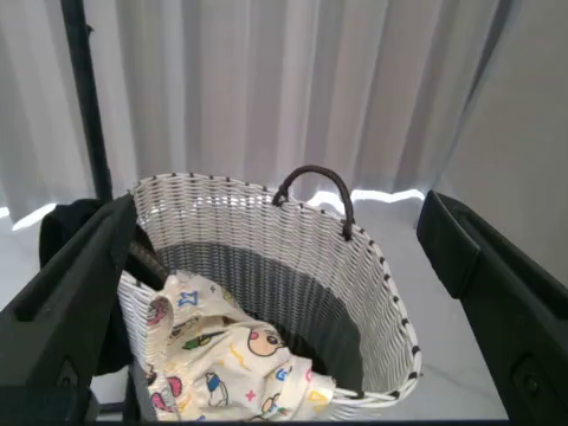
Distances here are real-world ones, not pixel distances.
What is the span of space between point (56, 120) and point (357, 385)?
3.769ft

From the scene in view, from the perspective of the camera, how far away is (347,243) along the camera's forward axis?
0.57m

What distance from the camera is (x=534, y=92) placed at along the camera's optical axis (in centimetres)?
106.8

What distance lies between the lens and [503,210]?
3.667ft

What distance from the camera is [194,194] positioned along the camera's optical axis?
69.1 cm

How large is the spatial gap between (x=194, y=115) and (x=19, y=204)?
0.66 metres

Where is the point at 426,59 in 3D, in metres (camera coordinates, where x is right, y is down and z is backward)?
(0.483, -0.524, -1.351)

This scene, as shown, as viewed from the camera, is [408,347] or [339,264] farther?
[339,264]

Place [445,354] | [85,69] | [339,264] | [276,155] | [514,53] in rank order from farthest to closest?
[276,155]
[514,53]
[445,354]
[339,264]
[85,69]

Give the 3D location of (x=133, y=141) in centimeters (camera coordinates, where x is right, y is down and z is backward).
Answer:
(-48.5, -23.0, -119.1)

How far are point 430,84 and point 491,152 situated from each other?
1.226 ft

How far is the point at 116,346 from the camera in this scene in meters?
0.45

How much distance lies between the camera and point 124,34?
104.8cm

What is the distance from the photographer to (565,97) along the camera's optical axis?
99.1cm

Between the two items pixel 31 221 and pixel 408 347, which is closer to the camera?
pixel 408 347

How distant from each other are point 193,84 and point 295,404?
1.04m

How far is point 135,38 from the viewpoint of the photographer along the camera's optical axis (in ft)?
3.47

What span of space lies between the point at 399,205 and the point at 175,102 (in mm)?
949

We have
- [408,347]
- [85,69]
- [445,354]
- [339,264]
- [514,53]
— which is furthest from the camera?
[514,53]

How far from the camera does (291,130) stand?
4.395 feet

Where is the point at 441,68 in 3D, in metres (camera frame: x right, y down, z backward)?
(0.550, -0.508, -1.390)

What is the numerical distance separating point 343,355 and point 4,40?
1.19 metres
